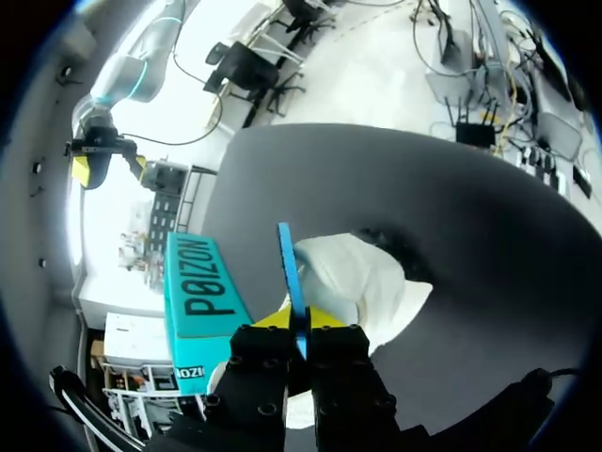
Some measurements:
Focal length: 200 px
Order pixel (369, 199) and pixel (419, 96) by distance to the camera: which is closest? Pixel (369, 199).
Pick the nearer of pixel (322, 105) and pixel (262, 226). Pixel (262, 226).
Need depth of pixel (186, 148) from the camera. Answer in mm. 2271 mm.
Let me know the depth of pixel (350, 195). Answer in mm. 235 mm.
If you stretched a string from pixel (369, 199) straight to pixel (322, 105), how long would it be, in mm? 1703 mm.
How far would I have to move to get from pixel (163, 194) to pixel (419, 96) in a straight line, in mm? 2820 mm.
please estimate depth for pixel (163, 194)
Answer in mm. 2077 mm.
